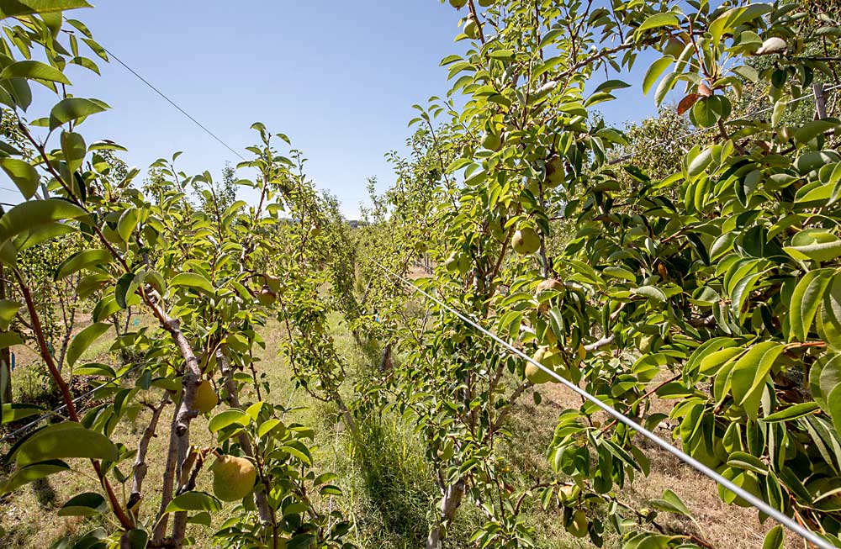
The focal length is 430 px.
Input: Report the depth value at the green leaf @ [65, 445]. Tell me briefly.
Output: Somewhere near 33.6 cm.
